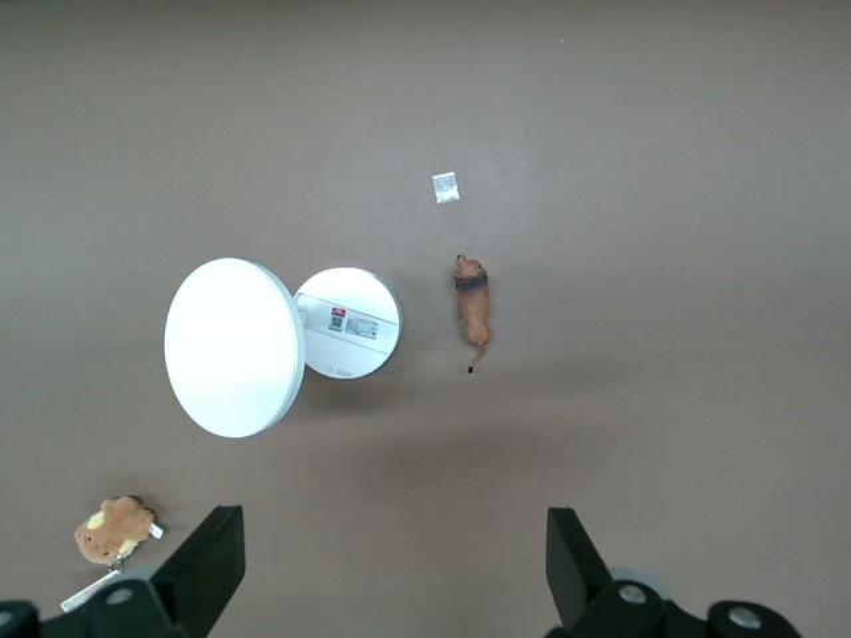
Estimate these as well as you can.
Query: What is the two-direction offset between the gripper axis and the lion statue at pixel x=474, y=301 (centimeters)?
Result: right: 5.3 / up: 5.5
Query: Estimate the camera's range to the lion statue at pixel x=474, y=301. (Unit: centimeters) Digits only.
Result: 50.9
